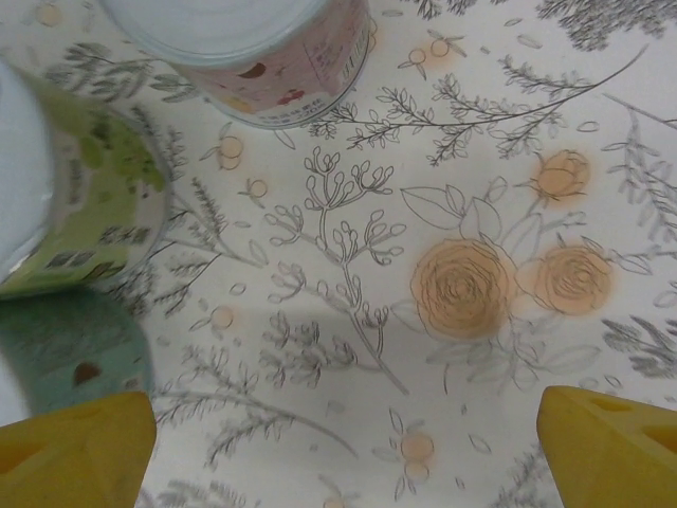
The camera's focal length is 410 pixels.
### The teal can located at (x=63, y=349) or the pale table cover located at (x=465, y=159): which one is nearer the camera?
teal can

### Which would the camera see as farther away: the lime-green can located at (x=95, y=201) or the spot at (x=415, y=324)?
spot at (x=415, y=324)

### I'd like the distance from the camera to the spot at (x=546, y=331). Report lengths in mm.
156

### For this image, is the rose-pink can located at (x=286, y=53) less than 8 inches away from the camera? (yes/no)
yes

